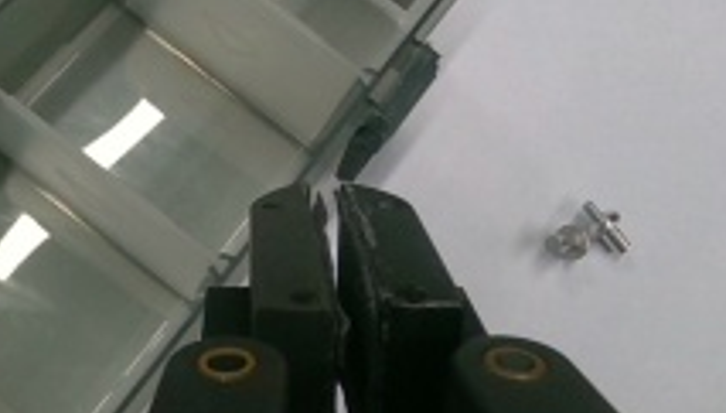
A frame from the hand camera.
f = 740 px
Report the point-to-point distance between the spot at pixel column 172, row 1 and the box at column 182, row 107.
1.0 inches
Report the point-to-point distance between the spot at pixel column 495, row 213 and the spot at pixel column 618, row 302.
1.6 inches
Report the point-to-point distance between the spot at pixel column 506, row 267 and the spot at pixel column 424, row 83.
2.3 inches
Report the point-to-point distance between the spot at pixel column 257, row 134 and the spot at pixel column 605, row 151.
3.9 inches
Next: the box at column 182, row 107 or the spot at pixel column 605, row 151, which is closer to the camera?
the box at column 182, row 107
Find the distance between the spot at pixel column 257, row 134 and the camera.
7.3 inches
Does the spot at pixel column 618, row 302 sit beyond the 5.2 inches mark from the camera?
yes
